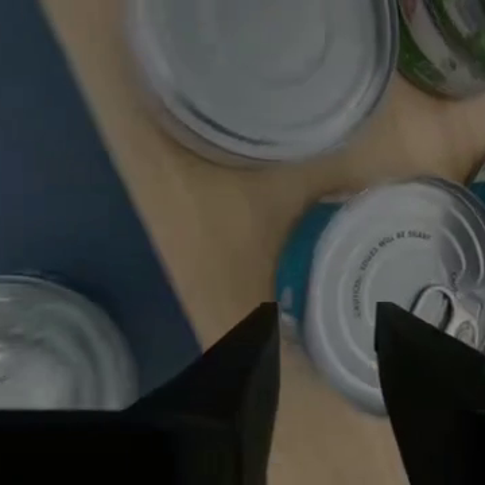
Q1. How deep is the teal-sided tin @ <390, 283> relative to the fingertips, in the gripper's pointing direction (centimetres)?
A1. 3.4 centimetres

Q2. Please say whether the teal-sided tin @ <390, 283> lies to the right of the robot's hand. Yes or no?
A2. yes

